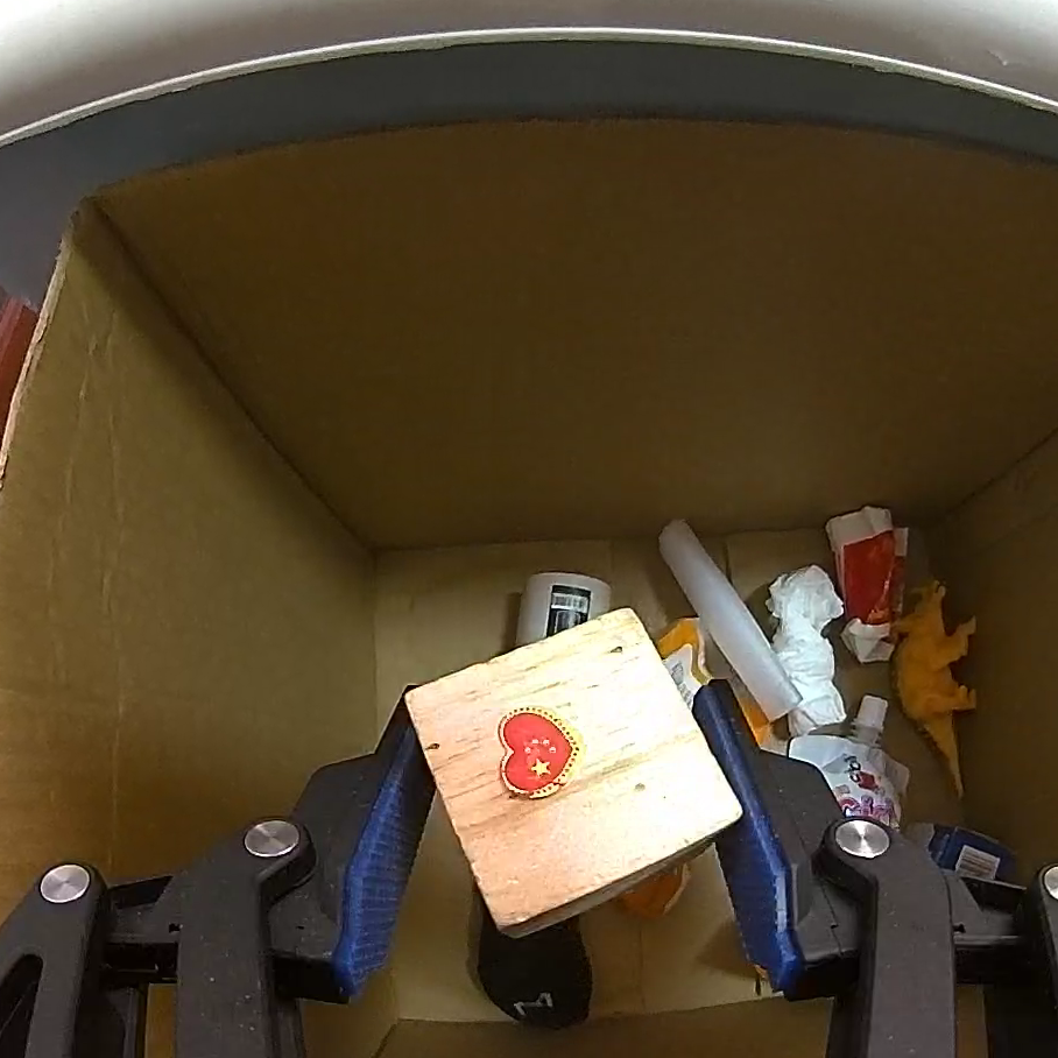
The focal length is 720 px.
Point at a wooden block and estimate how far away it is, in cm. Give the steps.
Location: (575, 771)
Endpoints: (451, 820), (690, 715)
Size in pixels = √((690 − 451)² + (820 − 715)²) = 261 px
Real size ≈ 3.8 cm
Depth = focal length × real size / size in pixels = 720 × 3.8 / 261 = 10.5 cm
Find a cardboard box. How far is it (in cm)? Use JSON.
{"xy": [329, 393], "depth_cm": 22.8}
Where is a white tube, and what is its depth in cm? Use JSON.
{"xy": [717, 602], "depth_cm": 37.4}
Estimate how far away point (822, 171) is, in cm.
13.9
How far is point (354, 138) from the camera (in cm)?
12.5
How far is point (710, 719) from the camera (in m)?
0.110
